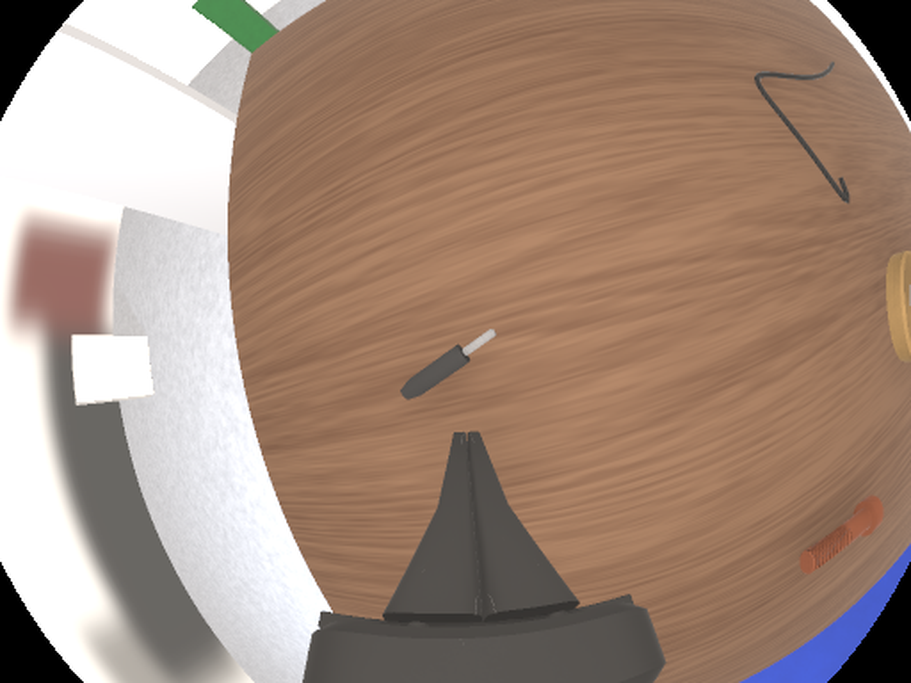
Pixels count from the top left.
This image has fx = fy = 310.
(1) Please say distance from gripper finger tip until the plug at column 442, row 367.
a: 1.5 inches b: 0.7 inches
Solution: a
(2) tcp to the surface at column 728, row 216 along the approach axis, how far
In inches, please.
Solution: 0.6 inches
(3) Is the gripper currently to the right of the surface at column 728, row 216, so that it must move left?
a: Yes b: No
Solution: b
